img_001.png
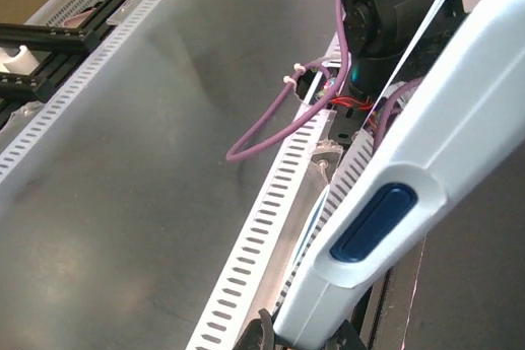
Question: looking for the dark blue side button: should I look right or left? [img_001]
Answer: right

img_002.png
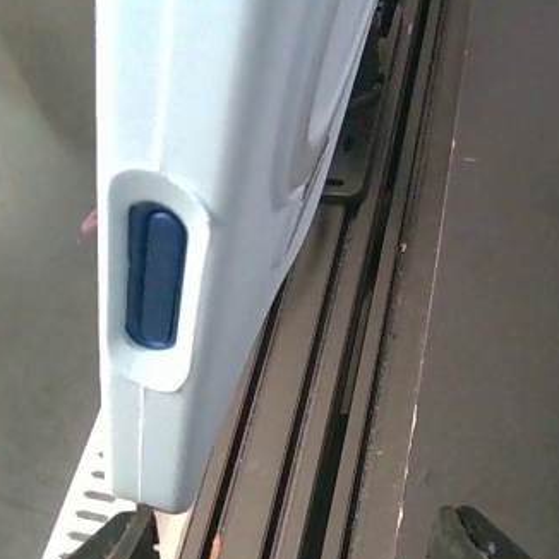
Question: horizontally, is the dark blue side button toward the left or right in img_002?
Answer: left

